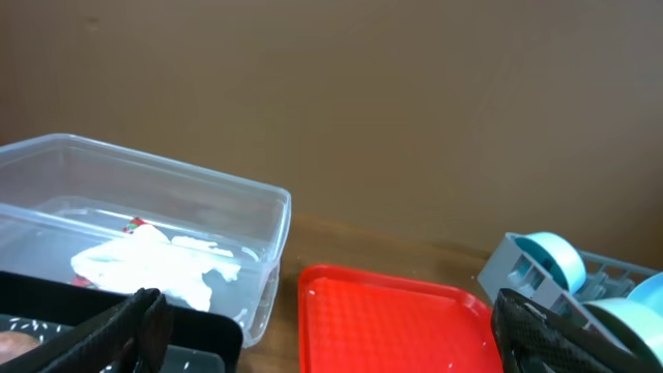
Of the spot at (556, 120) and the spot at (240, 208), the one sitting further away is the spot at (556, 120).
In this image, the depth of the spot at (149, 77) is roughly 21.3 inches.
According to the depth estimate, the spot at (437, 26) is 21.0 inches from the camera.
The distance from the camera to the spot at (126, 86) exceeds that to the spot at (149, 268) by 7.1 inches.
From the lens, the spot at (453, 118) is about 23.4 inches away.
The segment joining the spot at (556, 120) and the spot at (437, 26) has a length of 11.1 inches.
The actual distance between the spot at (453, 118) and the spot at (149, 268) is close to 20.4 inches.
